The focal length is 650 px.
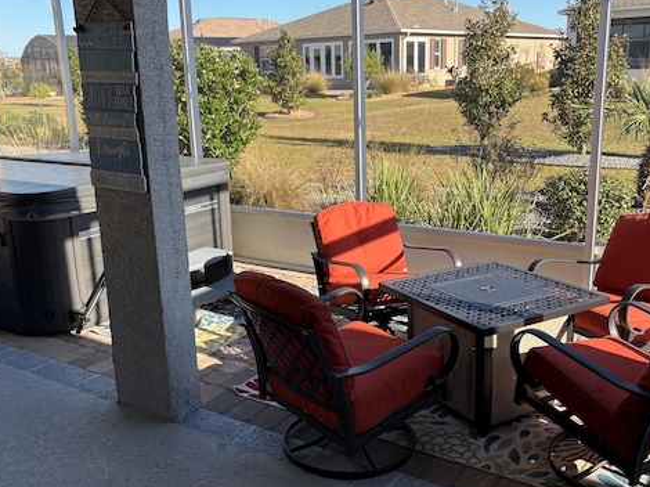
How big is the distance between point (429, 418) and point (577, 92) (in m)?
2.88

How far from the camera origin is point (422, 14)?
17.6ft

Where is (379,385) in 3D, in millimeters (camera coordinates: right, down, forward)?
(242, 626, 2873)

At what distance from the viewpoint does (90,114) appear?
3336 mm

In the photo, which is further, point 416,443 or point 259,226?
point 259,226

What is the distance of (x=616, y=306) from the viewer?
3.63 m

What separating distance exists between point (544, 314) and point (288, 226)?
3525mm

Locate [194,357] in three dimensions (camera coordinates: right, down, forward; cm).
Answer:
(-72, 63, 361)

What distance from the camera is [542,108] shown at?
16.8 ft

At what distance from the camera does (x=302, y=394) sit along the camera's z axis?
9.76 ft

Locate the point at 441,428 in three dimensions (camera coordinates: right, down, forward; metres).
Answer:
(0.62, 0.98, 3.44)

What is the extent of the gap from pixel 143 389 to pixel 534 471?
209cm

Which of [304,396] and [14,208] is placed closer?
[304,396]

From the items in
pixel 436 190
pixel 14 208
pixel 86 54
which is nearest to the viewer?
pixel 86 54

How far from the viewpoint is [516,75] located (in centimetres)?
524

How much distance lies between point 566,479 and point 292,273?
383 cm

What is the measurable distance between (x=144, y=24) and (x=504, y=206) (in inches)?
133

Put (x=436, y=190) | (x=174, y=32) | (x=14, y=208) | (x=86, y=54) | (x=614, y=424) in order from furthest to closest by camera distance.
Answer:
(x=174, y=32), (x=436, y=190), (x=14, y=208), (x=86, y=54), (x=614, y=424)

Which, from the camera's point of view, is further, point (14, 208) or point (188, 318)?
point (14, 208)

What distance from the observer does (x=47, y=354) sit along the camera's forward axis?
4562 mm

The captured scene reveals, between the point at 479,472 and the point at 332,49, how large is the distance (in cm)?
415

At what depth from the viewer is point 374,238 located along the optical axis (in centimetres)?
472

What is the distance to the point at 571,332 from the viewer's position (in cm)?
371
